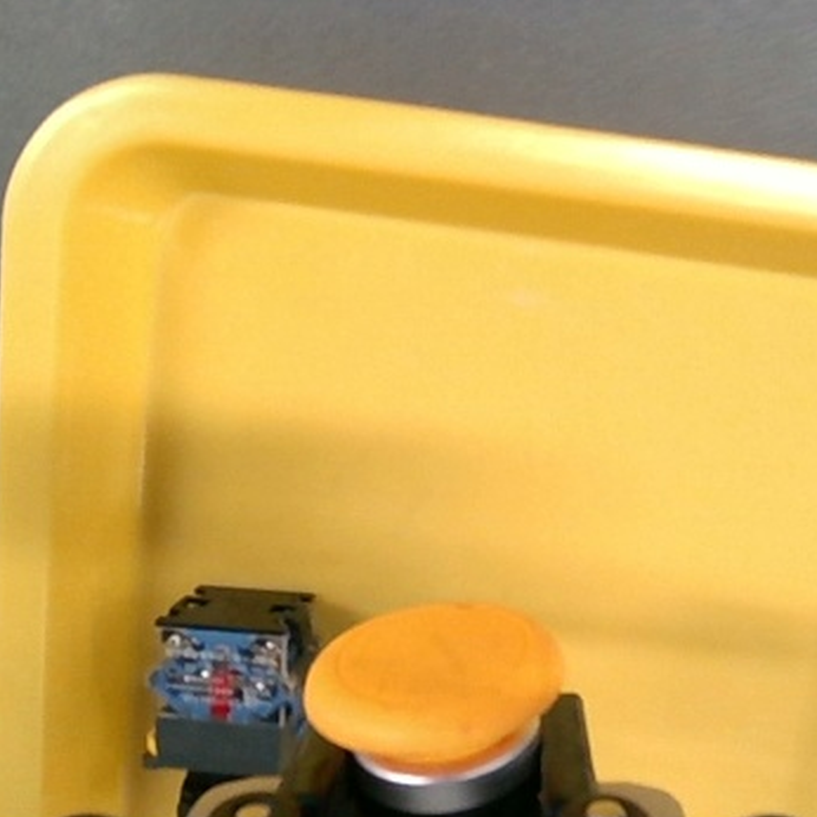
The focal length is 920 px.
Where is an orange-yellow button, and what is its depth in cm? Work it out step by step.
Pixel: (426, 690)
Edges: (305, 688), (558, 688)
Apparent size = 558 - 305 = 253 px
True size ≈ 3.7 cm
Distance from the camera = focal length × true size / apparent size = 920 × 3.7 / 253 = 13.5 cm
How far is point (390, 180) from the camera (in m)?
0.208
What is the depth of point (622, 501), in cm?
24.2
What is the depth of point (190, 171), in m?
0.219
